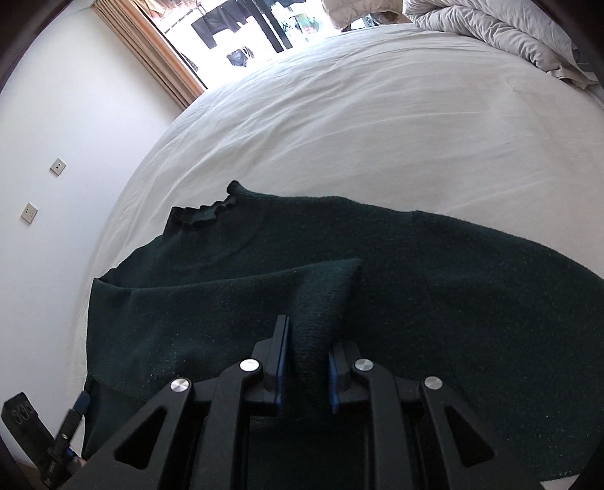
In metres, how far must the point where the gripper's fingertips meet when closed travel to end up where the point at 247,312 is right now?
0.042

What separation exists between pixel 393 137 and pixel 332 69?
1.043ft

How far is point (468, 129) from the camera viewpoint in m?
0.153

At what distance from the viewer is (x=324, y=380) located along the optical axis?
94 mm

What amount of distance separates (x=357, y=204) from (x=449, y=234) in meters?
0.066

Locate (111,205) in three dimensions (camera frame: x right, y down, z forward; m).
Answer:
(-1.229, -0.360, 1.085)

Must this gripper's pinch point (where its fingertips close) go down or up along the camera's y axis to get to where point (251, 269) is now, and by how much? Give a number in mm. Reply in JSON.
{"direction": "up", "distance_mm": 31}

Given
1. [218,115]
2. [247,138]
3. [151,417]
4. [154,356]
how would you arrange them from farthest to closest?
[218,115]
[247,138]
[154,356]
[151,417]

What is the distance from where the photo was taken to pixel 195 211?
237 mm

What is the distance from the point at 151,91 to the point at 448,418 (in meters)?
2.425

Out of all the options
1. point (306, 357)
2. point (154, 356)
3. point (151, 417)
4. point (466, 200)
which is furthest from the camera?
point (154, 356)

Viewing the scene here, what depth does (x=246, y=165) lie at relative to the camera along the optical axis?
25.2 cm

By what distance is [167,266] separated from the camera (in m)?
0.214

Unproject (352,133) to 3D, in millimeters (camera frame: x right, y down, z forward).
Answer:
(50, -129, 205)

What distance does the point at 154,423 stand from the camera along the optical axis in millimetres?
50

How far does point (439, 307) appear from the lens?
106mm

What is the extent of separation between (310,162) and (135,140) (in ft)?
6.011

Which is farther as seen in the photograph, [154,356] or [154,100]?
[154,100]

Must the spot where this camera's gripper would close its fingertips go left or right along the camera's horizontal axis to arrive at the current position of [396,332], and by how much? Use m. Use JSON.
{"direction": "right", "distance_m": 0.047}

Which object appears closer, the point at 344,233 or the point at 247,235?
the point at 344,233

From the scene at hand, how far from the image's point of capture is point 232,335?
0.145m

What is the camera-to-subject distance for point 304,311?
118 mm

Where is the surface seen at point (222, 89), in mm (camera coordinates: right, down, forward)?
(-318, -681, 689)

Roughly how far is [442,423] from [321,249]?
4.85 inches

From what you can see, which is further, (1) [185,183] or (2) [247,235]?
(1) [185,183]

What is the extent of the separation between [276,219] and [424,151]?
0.138 metres

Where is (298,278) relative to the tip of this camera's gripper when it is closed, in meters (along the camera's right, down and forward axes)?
(-0.004, -0.026, 0.013)
